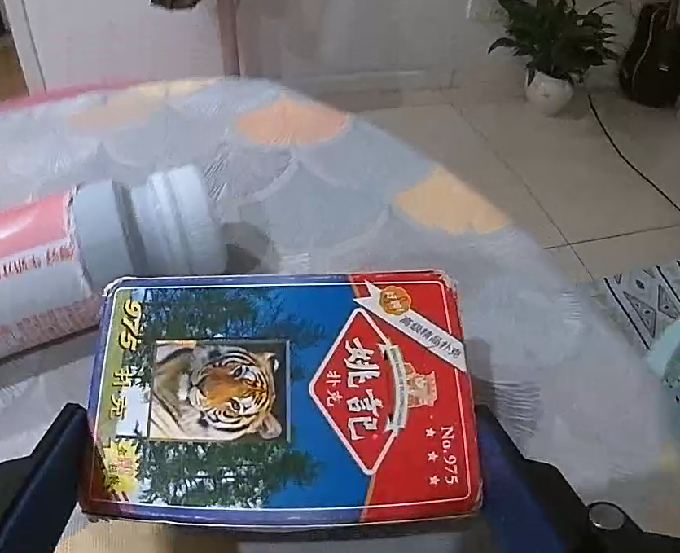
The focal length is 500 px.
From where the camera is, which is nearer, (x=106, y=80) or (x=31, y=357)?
(x=31, y=357)

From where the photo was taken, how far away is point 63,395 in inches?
5.61

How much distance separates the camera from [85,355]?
0.153 m

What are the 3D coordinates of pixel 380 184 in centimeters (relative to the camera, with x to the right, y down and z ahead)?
(1.8, -3.9, 21.4)

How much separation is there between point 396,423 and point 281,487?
2.7cm

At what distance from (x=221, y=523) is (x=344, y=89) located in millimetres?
1831

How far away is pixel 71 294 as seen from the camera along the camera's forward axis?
132 millimetres

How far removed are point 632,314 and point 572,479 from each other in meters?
0.597

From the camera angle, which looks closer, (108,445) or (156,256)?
(108,445)

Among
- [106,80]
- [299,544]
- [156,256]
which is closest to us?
[299,544]

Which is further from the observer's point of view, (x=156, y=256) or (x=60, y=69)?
(x=60, y=69)

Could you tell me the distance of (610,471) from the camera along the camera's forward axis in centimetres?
13.1

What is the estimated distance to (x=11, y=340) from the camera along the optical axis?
5.19 inches

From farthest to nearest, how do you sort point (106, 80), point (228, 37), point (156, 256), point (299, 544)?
1. point (106, 80)
2. point (228, 37)
3. point (156, 256)
4. point (299, 544)

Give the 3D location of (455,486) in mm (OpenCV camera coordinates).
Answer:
(25, 43, 95)

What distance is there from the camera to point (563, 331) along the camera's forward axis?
0.538 feet

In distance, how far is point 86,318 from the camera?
0.143 meters

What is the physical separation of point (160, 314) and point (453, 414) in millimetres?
69

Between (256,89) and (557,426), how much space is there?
228mm

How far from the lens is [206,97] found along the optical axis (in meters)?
0.262

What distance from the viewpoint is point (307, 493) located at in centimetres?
9.3

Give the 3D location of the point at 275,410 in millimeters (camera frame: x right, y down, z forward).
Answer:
(-13, 28, 101)

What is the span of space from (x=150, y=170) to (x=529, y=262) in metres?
0.169
